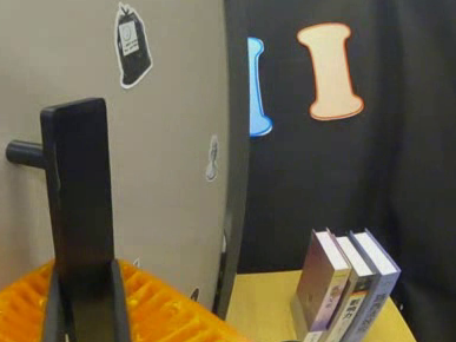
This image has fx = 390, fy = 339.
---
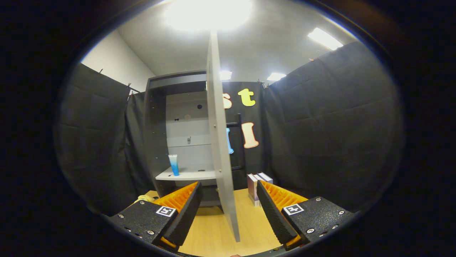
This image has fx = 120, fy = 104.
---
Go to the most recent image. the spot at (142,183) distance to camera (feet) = 3
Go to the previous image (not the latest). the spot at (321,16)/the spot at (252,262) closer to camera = spot at (321,16)
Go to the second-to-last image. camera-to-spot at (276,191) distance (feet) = 4
